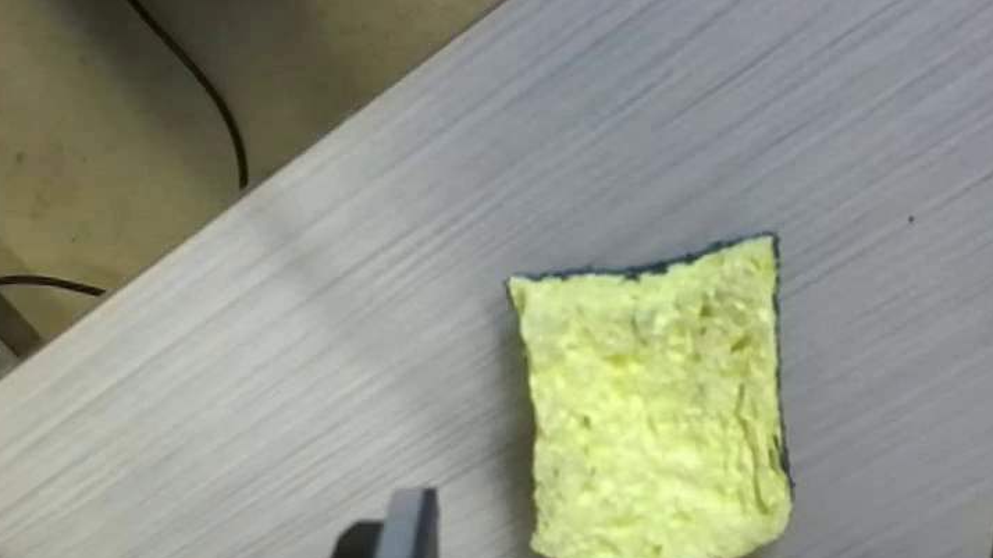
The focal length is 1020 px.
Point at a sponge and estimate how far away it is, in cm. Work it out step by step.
Pixel: (661, 411)
Opposite edges: (533, 421), (780, 400)
Span in the image = √((780 − 533)² + (421 − 400)²) = 248 px
Physical span ≈ 4.8 cm
Depth = focal length × physical span / span in the image = 1020 × 4.8 / 248 = 19.7 cm
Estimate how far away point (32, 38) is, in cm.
108.5
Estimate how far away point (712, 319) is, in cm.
18.9
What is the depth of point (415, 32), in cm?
107.0
